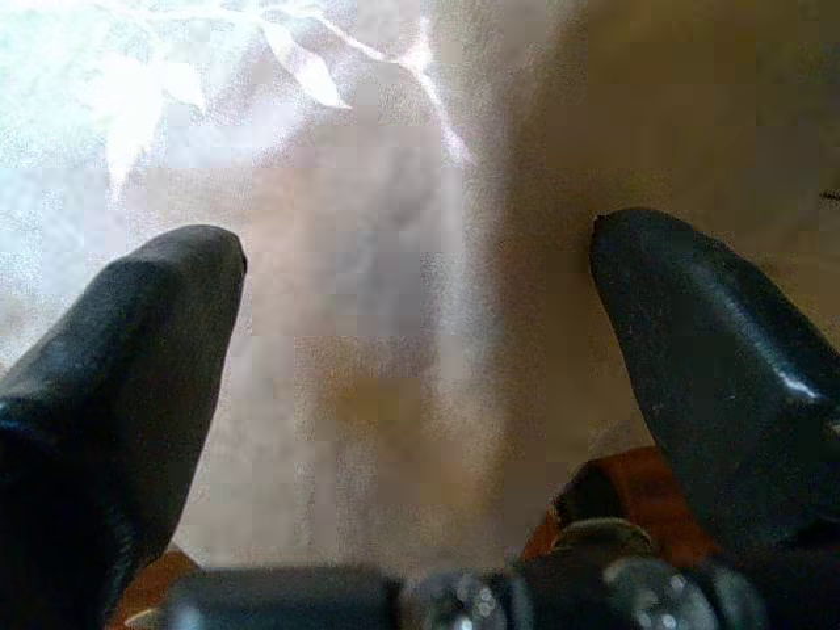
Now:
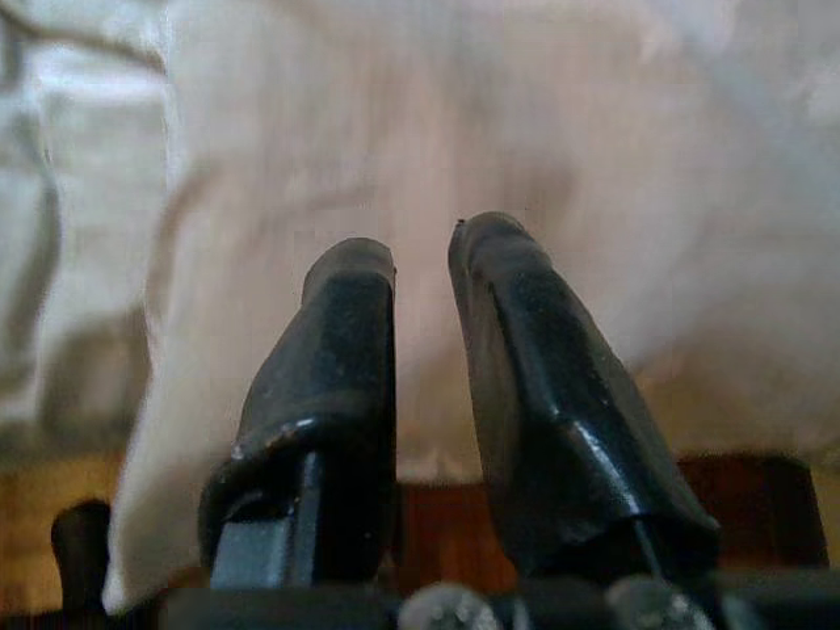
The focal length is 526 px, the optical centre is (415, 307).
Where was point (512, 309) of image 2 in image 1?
on the gripper
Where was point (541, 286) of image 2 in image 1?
on the gripper
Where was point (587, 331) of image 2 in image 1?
on the gripper
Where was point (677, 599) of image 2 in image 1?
on the gripper
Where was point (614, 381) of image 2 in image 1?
on the gripper
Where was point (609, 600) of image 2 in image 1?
on the gripper
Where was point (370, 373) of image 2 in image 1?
on the gripper
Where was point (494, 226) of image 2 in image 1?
on the gripper
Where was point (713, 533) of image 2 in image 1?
on the gripper
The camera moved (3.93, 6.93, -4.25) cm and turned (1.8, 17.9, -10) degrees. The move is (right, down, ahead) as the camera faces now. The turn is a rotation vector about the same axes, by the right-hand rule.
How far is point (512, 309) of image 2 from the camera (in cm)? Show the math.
Same point in image 1: it moves with the camera, so can't triangulate
Depth ≈ 6.6 cm
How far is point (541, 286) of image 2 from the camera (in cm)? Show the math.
Same point in image 1: it moves with the camera, so can't triangulate
Depth ≈ 6.8 cm
